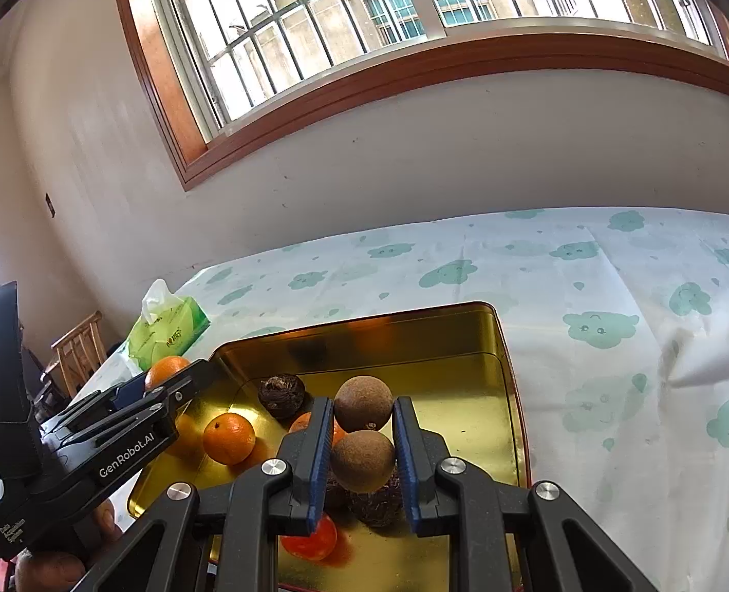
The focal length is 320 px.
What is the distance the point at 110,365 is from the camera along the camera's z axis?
47.3cm

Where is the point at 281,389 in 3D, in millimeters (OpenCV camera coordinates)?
(-64, 71, 229)

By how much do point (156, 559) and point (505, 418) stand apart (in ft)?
0.63

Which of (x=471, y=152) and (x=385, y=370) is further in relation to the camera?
(x=471, y=152)

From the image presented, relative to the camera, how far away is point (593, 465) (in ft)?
0.40

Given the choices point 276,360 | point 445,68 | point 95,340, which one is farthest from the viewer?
point 95,340

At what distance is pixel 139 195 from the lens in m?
0.92

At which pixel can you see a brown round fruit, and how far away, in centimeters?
[362,466], 9.4 centimeters

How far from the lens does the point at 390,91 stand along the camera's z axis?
48.2 cm

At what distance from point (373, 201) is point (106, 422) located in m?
0.60

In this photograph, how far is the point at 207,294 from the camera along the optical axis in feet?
1.86

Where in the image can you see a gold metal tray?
[477,357]

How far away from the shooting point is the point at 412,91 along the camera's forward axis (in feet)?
1.56

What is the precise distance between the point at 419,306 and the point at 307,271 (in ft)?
0.74

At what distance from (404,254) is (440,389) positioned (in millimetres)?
239

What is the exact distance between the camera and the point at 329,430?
0.326ft

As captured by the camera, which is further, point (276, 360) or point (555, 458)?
point (276, 360)

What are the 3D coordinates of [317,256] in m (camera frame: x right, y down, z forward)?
(-0.077, -0.065, 0.514)

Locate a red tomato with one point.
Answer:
[312, 541]

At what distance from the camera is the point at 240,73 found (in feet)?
2.49
